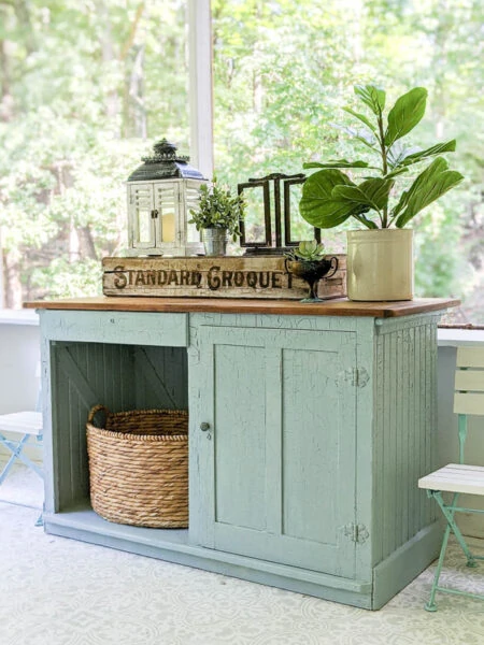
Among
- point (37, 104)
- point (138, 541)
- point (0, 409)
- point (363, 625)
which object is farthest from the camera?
point (37, 104)

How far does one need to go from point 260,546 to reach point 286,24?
8.59 ft

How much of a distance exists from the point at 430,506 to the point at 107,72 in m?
3.95

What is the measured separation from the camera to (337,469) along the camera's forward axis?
2.84 m

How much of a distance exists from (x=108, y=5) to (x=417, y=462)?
4030 mm

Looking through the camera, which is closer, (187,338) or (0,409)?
(187,338)

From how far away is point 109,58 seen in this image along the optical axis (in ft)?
19.1

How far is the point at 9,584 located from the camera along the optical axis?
3074 mm

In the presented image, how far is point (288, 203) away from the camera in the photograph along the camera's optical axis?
344 cm

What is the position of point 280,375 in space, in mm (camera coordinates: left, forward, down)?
(-138, 2938, 192)

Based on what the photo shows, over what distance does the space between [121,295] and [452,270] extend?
1.72 metres

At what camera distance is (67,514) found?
3.60 meters

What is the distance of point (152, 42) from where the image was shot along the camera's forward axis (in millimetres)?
5395

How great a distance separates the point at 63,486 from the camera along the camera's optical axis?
12.0 ft

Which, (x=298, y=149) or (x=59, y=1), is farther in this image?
(x=59, y=1)

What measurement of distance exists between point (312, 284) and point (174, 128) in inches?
94.3

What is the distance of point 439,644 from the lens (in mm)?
2576

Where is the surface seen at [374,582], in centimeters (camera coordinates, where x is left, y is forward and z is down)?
(-46, 280, 89)

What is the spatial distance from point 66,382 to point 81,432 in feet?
0.84

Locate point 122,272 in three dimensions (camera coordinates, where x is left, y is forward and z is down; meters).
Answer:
(0.53, 3.62, -0.22)

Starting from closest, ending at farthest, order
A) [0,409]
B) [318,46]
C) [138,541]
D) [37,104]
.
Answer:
[138,541]
[318,46]
[0,409]
[37,104]

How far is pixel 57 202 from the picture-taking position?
5156 millimetres
